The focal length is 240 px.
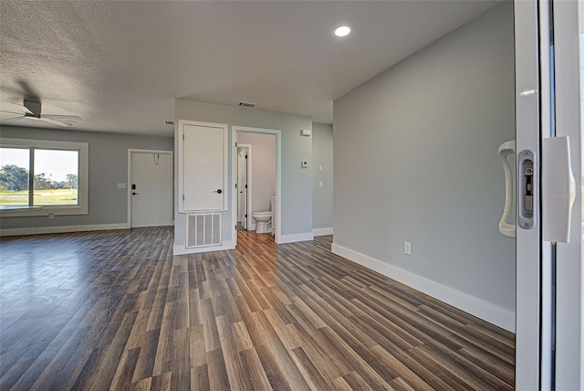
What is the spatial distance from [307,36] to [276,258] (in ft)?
8.73

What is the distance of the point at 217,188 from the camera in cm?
398

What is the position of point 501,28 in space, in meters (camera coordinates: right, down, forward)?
(1.51, -1.20, 1.77)

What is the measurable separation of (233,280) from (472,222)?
2331 millimetres

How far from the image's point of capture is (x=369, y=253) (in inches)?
119

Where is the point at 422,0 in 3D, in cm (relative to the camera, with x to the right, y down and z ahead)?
(93, -138, 173)

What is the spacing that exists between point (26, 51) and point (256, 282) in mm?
3179

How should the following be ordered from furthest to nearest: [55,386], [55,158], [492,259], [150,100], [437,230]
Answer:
[55,158]
[150,100]
[437,230]
[492,259]
[55,386]

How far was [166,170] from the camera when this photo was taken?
6.55 metres

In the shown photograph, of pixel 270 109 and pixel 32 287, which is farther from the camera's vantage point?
pixel 270 109

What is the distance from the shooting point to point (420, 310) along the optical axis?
2.00 metres

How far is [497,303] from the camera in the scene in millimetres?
1788

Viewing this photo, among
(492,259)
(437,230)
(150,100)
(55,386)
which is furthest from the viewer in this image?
(150,100)

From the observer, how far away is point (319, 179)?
201 inches

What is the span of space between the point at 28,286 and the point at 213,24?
3163mm

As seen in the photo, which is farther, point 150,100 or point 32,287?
point 150,100

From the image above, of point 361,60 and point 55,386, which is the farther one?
point 361,60

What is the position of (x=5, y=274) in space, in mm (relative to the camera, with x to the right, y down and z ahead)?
(-3346, 920, 2855)

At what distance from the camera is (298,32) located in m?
2.09

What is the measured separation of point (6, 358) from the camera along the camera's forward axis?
1.46 metres

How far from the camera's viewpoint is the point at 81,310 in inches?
79.7

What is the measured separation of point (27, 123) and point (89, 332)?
557cm

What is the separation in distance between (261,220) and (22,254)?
3832 millimetres
